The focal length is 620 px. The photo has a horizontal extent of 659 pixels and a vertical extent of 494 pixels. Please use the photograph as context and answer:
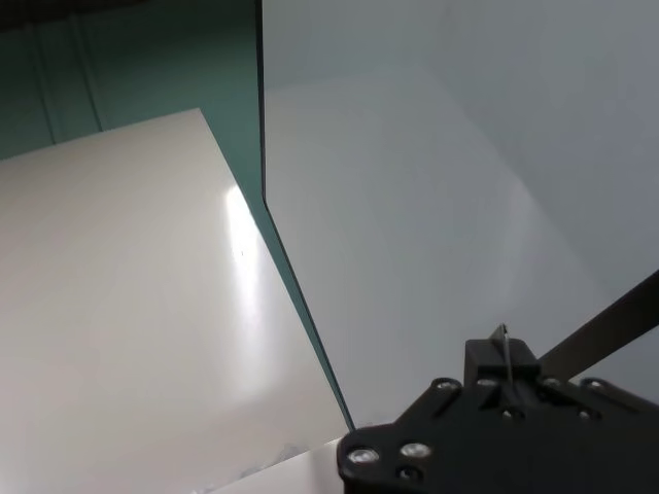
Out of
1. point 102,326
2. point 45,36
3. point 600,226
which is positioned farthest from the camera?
point 45,36

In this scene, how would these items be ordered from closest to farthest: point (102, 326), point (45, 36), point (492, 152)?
point (492, 152), point (102, 326), point (45, 36)

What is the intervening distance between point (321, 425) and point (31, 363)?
2.102 feet

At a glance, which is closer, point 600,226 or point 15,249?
point 600,226

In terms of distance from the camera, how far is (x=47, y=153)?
175.5 cm

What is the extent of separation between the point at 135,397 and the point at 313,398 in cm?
36.6

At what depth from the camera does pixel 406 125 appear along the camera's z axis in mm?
390

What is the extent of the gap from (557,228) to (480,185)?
5.9 centimetres

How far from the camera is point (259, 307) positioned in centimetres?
143.1

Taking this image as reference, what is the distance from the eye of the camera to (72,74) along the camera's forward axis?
79.30 inches

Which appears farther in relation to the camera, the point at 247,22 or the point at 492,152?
the point at 247,22

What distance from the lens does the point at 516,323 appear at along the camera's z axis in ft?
1.10

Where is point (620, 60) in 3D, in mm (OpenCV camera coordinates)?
(96, -67, 214)

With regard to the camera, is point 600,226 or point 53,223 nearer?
point 600,226

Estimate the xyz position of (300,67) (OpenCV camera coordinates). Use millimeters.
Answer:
(-35, -174, 577)

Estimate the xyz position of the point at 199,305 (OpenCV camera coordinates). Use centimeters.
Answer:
(-32.0, 11.4, 143.5)

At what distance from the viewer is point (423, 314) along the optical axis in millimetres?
463

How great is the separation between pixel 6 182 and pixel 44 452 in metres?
0.80

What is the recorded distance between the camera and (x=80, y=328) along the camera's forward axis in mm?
1396

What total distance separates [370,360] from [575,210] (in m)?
0.43

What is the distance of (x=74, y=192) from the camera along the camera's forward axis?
1.66 m

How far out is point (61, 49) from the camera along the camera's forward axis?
206.5cm

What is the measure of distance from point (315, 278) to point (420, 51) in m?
0.50
